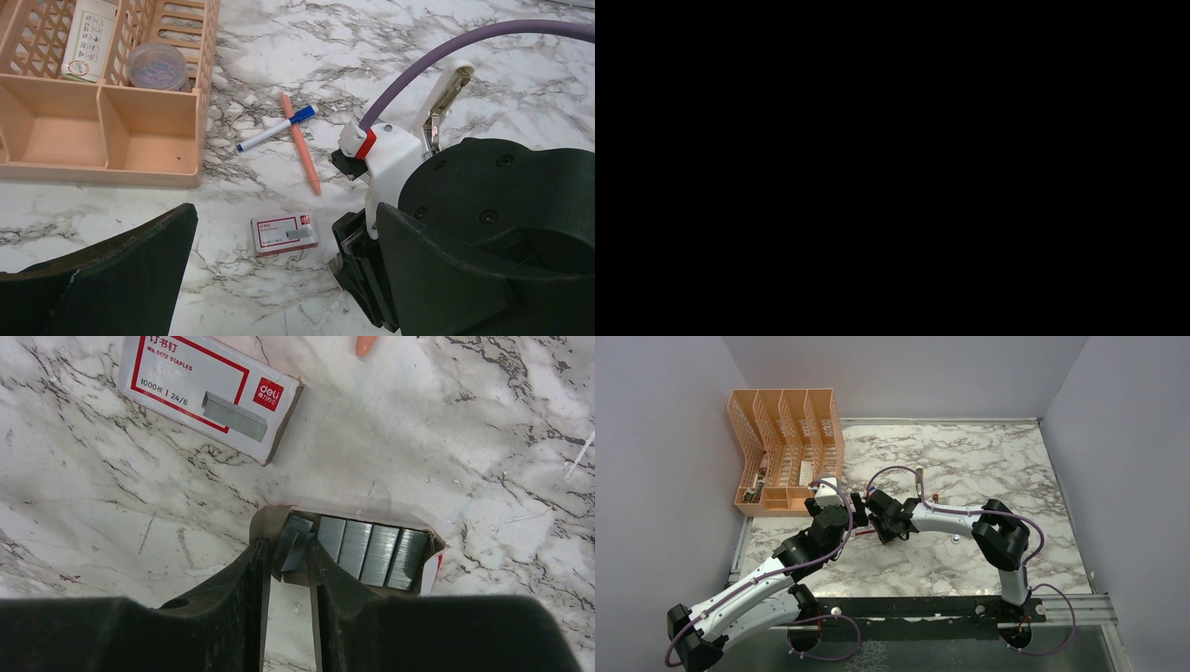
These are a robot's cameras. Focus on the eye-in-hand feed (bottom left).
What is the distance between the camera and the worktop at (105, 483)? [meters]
0.159 meters
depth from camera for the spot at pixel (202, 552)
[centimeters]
16.9 centimeters
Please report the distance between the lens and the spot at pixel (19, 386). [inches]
5.7 inches
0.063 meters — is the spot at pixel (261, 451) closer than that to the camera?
No
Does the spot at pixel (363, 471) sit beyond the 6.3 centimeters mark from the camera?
Yes
